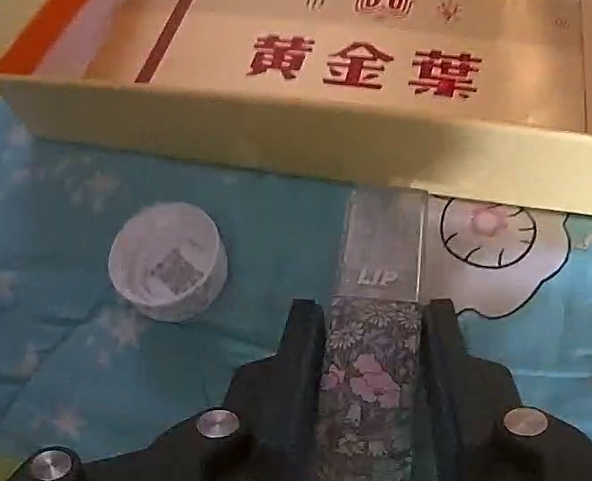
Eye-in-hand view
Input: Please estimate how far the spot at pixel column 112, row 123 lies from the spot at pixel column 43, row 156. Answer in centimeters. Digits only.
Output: 4.1
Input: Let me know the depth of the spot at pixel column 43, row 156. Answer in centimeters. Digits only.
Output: 18.2
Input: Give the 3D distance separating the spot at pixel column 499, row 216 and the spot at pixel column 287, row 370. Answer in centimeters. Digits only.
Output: 7.3
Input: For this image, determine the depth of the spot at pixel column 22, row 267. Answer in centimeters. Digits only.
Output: 16.0
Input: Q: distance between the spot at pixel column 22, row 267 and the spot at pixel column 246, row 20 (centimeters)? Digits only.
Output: 11.5
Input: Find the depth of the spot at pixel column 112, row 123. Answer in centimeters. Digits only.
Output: 16.0
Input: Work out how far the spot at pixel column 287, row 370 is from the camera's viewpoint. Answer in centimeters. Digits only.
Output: 9.9
